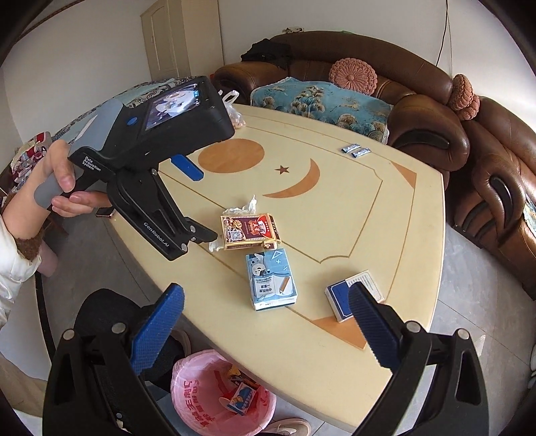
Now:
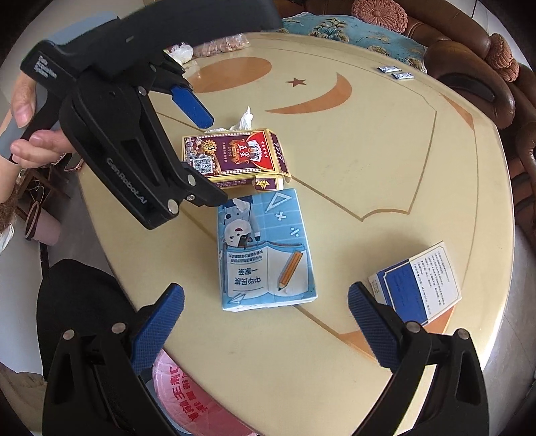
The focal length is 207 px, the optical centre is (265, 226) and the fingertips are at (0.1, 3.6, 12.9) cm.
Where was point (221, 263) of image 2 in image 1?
[252, 283]
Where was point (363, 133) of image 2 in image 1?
[324, 209]
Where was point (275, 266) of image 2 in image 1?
[277, 283]
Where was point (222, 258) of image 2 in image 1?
[252, 281]
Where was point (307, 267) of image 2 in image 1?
[292, 284]
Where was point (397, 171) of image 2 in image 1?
[344, 232]
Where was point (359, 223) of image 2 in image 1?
[319, 264]
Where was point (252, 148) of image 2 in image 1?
[260, 225]
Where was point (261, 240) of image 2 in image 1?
[270, 272]
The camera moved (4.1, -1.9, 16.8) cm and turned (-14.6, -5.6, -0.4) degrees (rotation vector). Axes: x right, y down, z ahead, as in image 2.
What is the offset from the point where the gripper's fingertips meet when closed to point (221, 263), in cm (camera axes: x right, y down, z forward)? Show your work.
Same point in image 1: (252, 283)
Lens distortion: small
With the camera's turn undone = (252, 283) rotated by (14.6, 5.6, 0.4) degrees = (272, 229)
Parallax in x = 272 - 221 = 51 px
Pixels from centre = 272 - 265 = 7 px
Depth = (focal length * move right - pixels from centre * move ahead) / parallax = (207 * 4.1 - 7 * 16.8) / 51 = (848.7 - 117.6) / 51 = 731.1 / 51 = 14.3 cm
Right of the camera = (x - centre x) * depth / focal length = (221 - 265) * 14.3 / 207 = -3.0 cm
Down from the camera = (y - centre y) * depth / focal length = (263 - 226) * 14.3 / 207 = 2.6 cm
From the fingertips = (right, down, depth) - fingertips = (-3.0, 2.6, 14.3) - (0.1, 3.6, 12.9) = (-3.1, -1.0, 1.4) cm
Between the fingers? no
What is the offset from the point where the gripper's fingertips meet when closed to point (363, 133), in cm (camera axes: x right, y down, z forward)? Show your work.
Same point in image 1: (324, 209)
Lens distortion: too large to triangulate
Depth: about 23.0 cm
Right of the camera: about 13.0 cm
Down from the camera: about -12.3 cm
From the fingertips = (right, down, depth) - fingertips = (13.0, -12.3, 23.0) - (0.1, 3.6, 12.9) = (12.9, -15.9, 10.1) cm
Between the fingers? no
